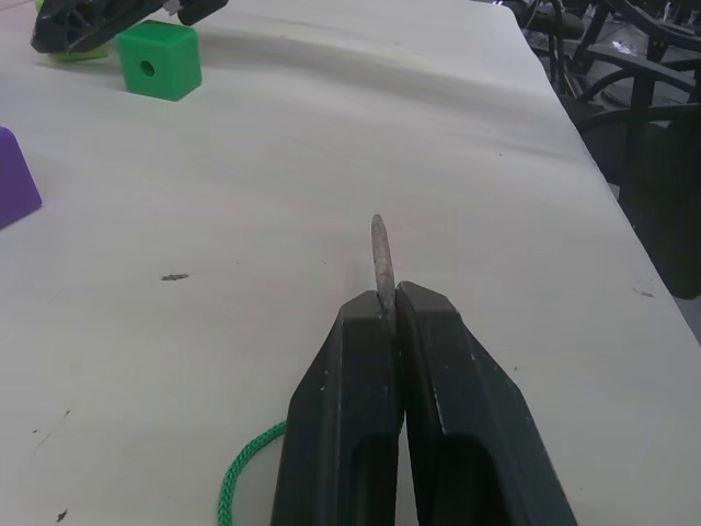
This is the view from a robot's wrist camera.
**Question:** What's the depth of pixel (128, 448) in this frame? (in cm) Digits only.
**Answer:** 9.0

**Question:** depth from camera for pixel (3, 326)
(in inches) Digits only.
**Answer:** 4.3

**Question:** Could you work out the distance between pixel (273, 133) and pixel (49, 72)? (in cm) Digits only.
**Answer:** 13.2

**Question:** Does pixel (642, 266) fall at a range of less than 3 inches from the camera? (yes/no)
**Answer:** No

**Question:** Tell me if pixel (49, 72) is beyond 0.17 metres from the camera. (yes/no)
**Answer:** Yes

